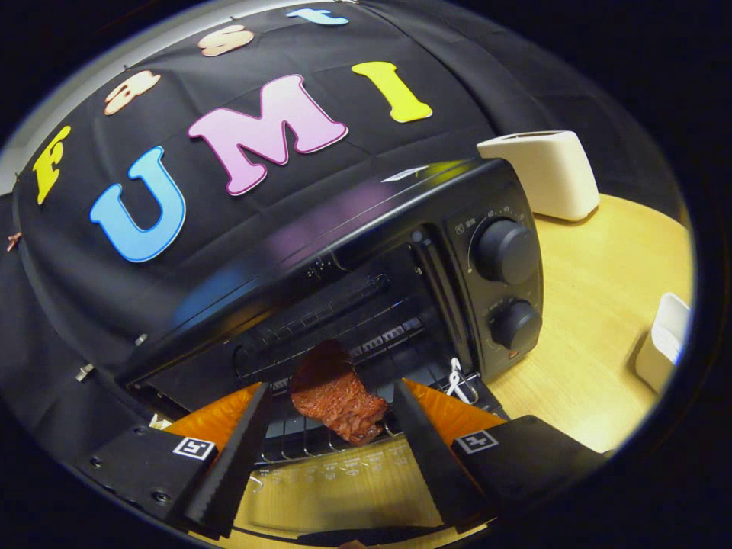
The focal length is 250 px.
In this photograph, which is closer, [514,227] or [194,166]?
[514,227]

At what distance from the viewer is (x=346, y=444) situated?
0.143 meters

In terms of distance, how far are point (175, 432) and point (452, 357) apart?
17.0cm

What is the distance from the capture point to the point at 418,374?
7.79 inches

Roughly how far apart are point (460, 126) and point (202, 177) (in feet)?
2.653

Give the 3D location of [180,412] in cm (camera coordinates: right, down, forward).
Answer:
(-16.1, 14.4, 14.3)

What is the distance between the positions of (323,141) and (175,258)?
0.546m

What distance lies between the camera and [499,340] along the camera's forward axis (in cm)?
14.7

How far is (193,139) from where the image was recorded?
46.4 cm

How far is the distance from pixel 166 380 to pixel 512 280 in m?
0.272

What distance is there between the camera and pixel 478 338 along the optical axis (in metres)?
0.148

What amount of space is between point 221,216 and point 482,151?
0.641m

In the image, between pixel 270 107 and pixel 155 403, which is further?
pixel 270 107

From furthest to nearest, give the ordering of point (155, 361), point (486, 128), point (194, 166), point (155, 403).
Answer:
1. point (486, 128)
2. point (194, 166)
3. point (155, 403)
4. point (155, 361)

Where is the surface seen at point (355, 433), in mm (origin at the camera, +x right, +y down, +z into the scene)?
(-2, 113, 126)

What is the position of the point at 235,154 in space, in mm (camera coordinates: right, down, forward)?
(-326, -372, 522)

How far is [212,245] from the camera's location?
568mm

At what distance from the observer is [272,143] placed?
538 mm

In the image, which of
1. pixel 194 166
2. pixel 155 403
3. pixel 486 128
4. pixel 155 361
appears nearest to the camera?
pixel 155 361

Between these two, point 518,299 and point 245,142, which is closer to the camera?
point 518,299

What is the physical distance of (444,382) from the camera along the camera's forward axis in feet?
0.563

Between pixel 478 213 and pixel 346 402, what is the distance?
148mm

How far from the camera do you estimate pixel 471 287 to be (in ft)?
0.426
